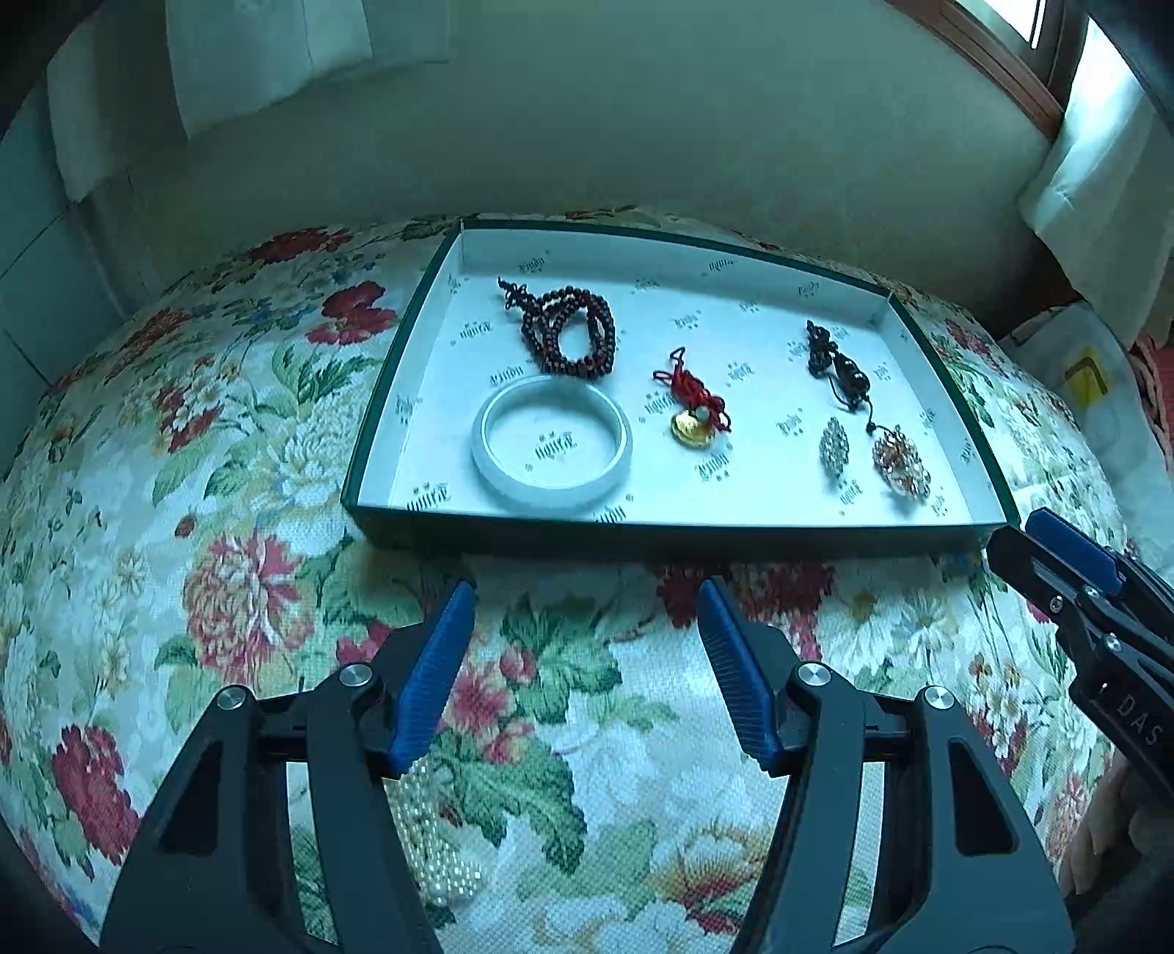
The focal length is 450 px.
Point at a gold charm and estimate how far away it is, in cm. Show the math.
Pixel: (695, 432)
Opposite edges: (672, 418), (711, 441)
Span in pixels = sqrt((711 - 672)^2 + (441 - 418)^2) = 45 px
True span: about 2.1 cm
Distance = focal length * true span / span in pixels = 450 * 2.1 / 45 = 21.0 cm
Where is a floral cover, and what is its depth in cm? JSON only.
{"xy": [588, 809], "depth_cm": 12.0}
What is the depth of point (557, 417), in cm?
20.7
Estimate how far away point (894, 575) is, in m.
0.180
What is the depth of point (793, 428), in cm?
22.2
